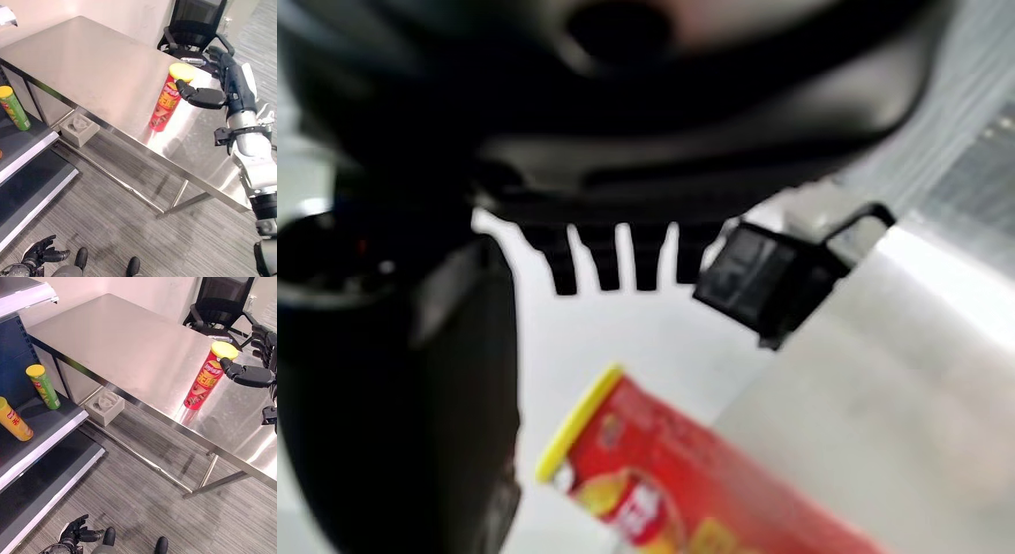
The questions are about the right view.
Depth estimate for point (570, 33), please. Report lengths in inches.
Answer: 1.6 inches
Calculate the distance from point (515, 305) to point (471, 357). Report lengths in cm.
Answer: 2.2 centimetres
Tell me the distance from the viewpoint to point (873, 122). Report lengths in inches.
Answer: 2.1 inches
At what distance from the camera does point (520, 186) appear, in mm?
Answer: 63 millimetres
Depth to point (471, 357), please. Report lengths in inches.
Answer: 3.2 inches
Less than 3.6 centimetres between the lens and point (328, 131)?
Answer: no
